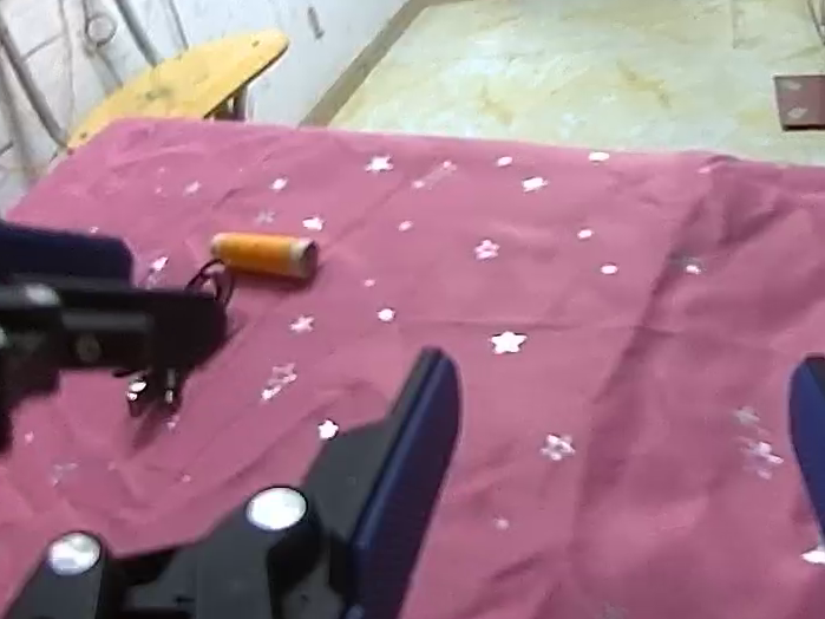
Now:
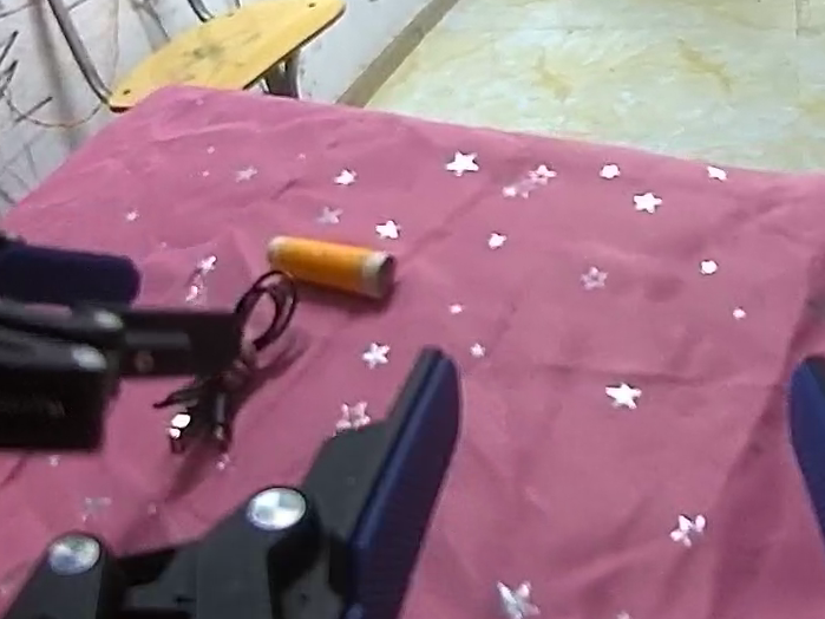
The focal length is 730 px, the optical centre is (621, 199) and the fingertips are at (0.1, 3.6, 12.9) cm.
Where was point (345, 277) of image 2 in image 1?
[275, 262]
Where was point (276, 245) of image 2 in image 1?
[217, 240]
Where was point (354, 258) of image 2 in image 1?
[282, 245]
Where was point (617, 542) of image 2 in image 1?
[497, 459]
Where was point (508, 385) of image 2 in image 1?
[411, 340]
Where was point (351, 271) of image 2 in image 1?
[280, 257]
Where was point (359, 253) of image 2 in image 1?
[286, 241]
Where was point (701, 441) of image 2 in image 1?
[571, 374]
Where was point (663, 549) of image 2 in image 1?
[535, 463]
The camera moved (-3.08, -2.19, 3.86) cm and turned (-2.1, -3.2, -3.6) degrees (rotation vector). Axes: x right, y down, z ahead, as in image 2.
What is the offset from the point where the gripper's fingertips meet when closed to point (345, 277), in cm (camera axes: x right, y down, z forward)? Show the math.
Match in image 1: (275, 262)
Lens distortion: noticeable, but triangulation still works here
Without the rotation = (275, 262) rotated by (2.1, 3.2, 3.6) degrees = (322, 214)
Parallax in y = 214 − 277 = -63 px
Pixels from centre = 214 − 199 = 15 px
Depth = (focal length × move down − pixels from centre × move ahead) / parallax = (730 × (-2.19) − 15 × 3.86) / (-63) = (-1598.7 − 57.9) / (-63) = -1656.6 / (-63) = 26.3 cm
Right of the camera ≈ -10.6 cm
Down from the camera ≈ 2.9 cm
Offset = (right, down, depth) − fingertips = (-10.6, 2.9, 26.3) − (0.1, 3.6, 12.9) = (-10.7, -0.7, 13.4) cm
Between the fingers? no
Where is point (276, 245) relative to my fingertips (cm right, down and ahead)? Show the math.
Match in image 1: (217, 240)
Lens distortion: noticeable, but triangulation still works here
Without the rotation = (217, 240) rotated by (2.1, 3.2, 3.6) degrees = (268, 189)
Parallax in y = 189 − 245 = -56 px
Pixels from centre = 189 − 199 = -10 px
Depth = (focal length × move down − pixels from centre × move ahead) / parallax = (730 × (-2.19) − (-10) × 3.86) / (-56) = (-1598.7 − (-38.6)) / (-56) = -1560.1 / (-56) = 27.9 cm
Right of the camera ≈ -14.4 cm
Down from the camera ≈ 1.9 cm
Offset = (right, down, depth) − fingertips = (-14.4, 1.9, 27.9) − (0.1, 3.6, 12.9) = (-14.5, -1.7, 15.0) cm
Between the fingers? no
